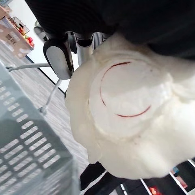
1. Give the depth of the cabbage at <138, 121> relative to the camera. Use centimeters. Just the number.
6.0
2. is the point at <49, 58> nearer to camera compared to the point at <134, 134>
No
3. Depth of the point at <91, 133> from the viewer in centimeters? Just the number.
7.1
